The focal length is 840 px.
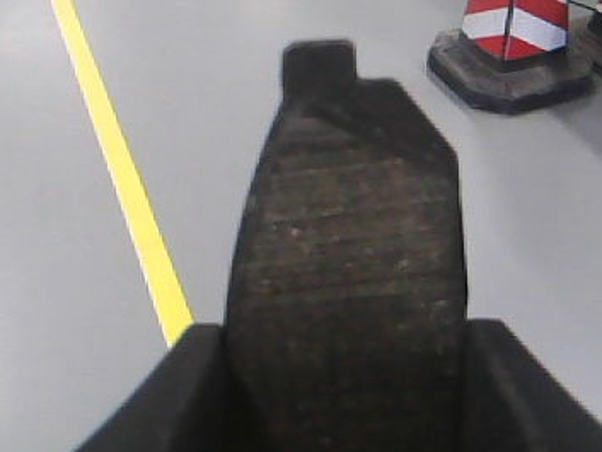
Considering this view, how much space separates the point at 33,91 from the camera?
2.14m

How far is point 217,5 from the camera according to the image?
248.1cm

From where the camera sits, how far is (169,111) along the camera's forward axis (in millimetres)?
2051

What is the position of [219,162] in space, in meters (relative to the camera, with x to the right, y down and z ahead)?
(-0.184, -0.142, 1.886)

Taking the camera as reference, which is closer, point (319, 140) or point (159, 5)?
point (319, 140)

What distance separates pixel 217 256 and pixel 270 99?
1.795 ft

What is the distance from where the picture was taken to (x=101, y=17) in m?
2.44

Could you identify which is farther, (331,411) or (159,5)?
(159,5)

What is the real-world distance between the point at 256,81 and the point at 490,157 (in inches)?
25.33

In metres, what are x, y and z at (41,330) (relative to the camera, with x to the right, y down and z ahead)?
(-0.455, 0.181, 1.528)

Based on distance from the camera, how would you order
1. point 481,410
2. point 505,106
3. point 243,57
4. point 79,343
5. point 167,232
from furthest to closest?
point 243,57, point 505,106, point 167,232, point 79,343, point 481,410

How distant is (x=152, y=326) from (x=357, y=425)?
143.2cm

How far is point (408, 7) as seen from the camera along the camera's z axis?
2444mm

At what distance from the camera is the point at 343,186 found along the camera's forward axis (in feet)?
0.40

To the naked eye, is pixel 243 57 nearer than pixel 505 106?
No

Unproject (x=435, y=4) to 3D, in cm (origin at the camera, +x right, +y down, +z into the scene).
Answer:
(40.1, -66.3, 245.9)

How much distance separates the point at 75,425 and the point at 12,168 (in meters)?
0.75

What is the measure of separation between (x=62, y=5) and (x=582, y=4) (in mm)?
1551

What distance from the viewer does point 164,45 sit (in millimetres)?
2302

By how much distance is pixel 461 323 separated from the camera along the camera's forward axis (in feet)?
0.39

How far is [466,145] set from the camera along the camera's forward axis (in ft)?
6.28

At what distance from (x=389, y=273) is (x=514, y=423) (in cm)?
2.9

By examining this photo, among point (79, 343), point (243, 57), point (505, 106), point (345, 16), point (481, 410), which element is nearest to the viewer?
point (481, 410)
